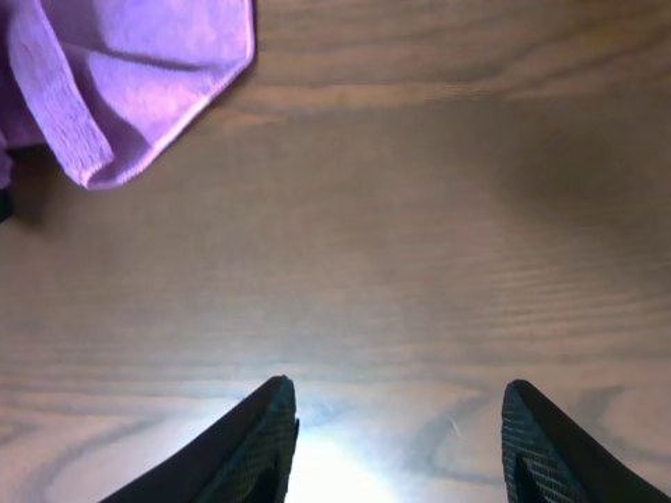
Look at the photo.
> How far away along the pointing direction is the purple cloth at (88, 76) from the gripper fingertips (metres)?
I'd say 0.228 metres.
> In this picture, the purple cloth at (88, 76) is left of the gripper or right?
Left, I think.
